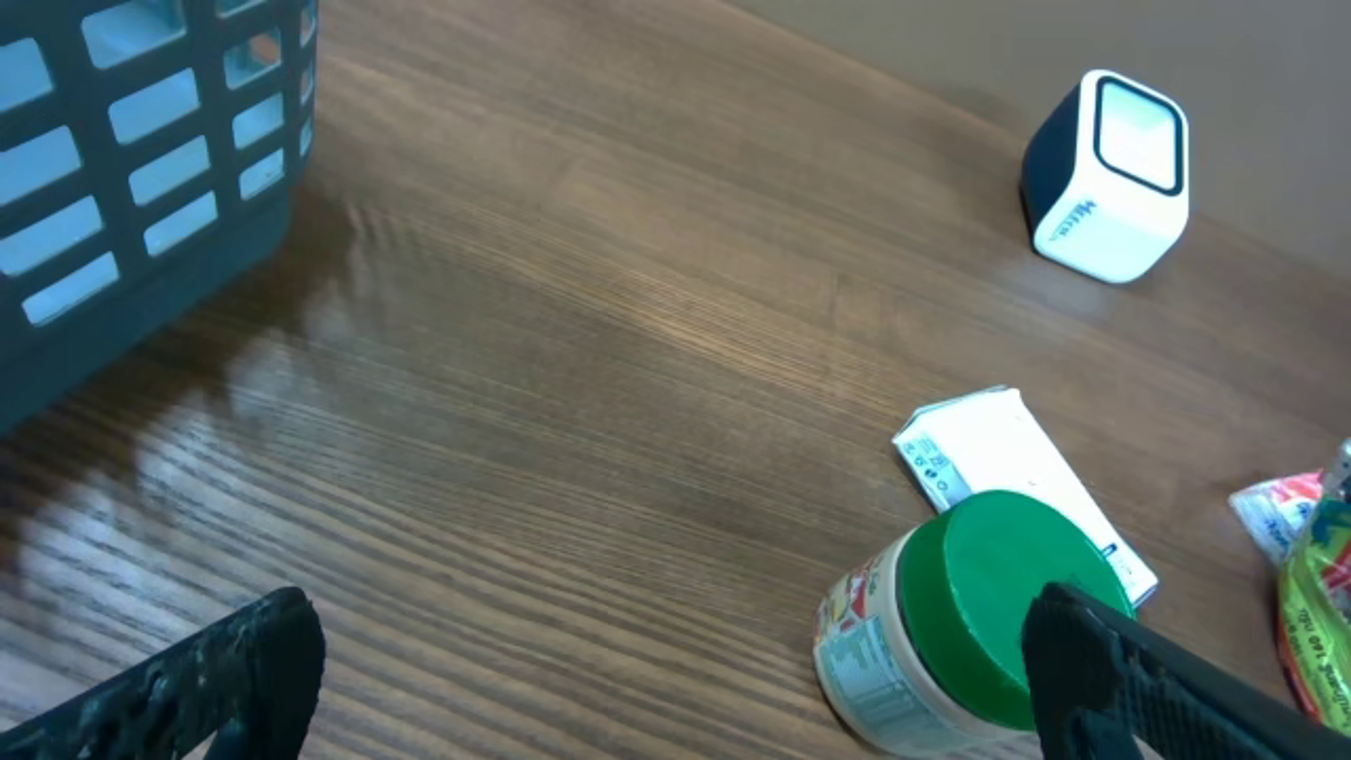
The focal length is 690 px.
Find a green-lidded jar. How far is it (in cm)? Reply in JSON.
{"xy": [921, 613], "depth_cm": 19.4}
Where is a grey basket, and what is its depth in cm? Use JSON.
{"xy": [157, 87], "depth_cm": 17.5}
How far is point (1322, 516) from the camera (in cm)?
31.1
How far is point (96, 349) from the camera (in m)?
0.221
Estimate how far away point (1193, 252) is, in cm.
56.2
